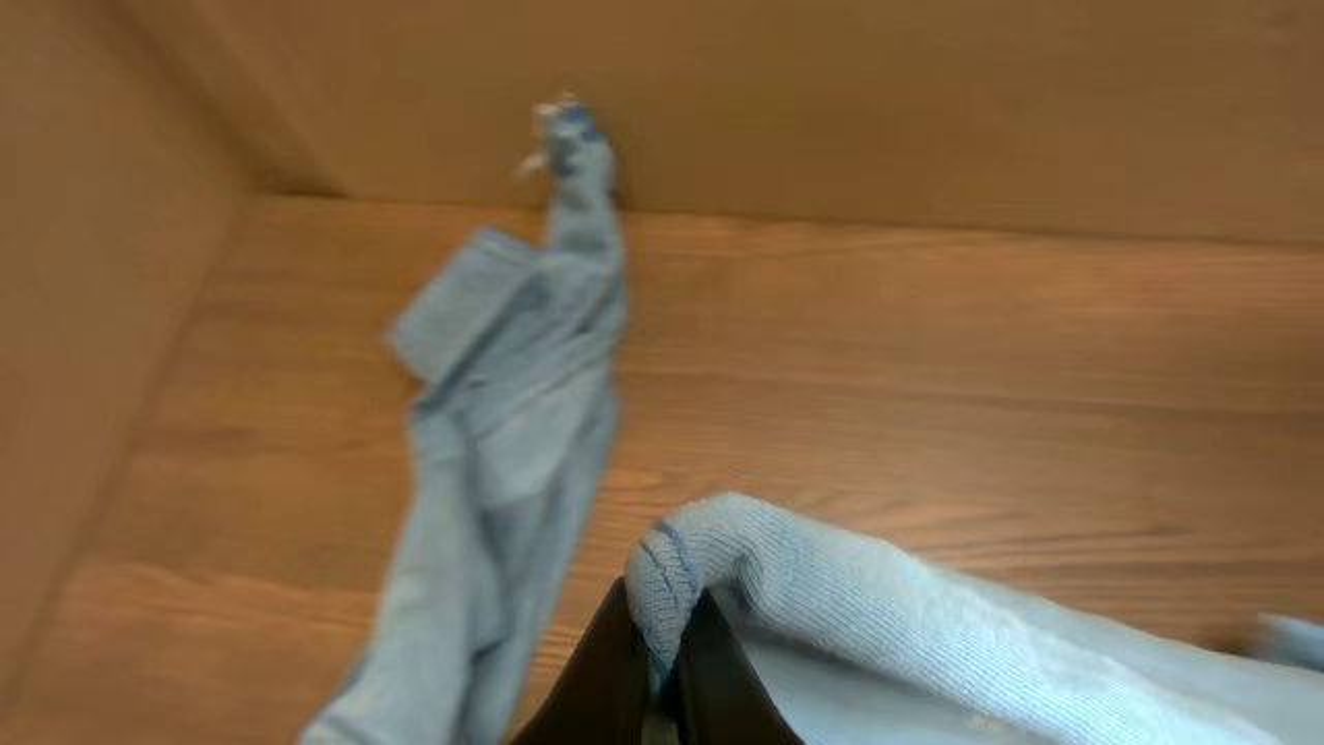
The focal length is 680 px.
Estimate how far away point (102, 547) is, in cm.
54.2
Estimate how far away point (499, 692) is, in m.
0.45
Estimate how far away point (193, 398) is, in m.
0.59
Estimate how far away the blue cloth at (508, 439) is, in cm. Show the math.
True size ~ 15.4 cm
Opposite edges: (410, 417), (605, 462)
Size in the image = sqrt((605 - 410)**2 + (462 - 417)**2) = 200 px
Depth = focal length * true size / size in the image = 680 * 15.4 / 200 = 52.4 cm
